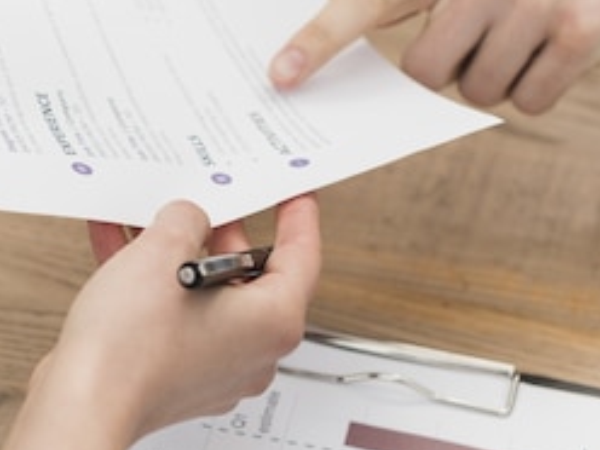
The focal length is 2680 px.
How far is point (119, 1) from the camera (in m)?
1.01
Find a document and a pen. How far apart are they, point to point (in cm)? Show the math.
Document: pixel (1, 27), depth ~ 96.6 cm
Pen: pixel (223, 269), depth ~ 87.4 cm
Offset in the image plane ~ 11.1 cm
Depth offset = 96.6 - 87.4 = 9.2 cm
Distance = sqrt(offset in the image plane**2 + depth offset**2) = sqrt(11.1**2 + 9.2**2) = 14.4 cm
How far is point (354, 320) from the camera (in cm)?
101.4
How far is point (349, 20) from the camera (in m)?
1.01
